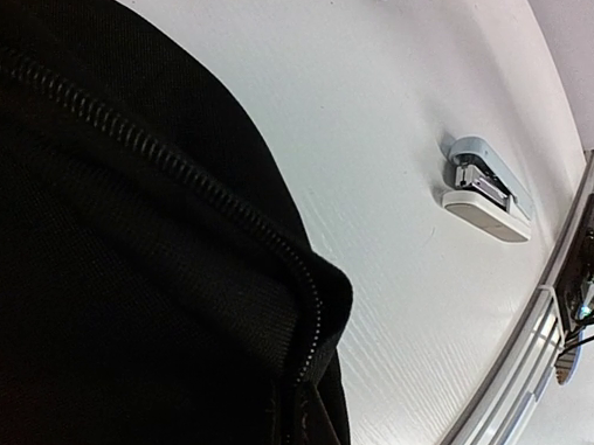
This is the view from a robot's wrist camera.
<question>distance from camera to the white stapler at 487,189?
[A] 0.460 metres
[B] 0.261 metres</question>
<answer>B</answer>
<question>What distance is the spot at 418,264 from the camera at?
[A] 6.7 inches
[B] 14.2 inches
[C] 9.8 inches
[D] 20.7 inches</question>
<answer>C</answer>
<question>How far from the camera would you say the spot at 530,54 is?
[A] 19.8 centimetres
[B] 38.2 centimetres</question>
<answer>B</answer>
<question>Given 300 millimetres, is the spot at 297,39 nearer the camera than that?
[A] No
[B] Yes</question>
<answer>B</answer>
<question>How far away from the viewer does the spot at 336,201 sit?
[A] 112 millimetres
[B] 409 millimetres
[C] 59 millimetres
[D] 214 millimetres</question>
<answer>D</answer>
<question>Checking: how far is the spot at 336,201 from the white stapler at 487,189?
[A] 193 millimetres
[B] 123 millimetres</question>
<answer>B</answer>
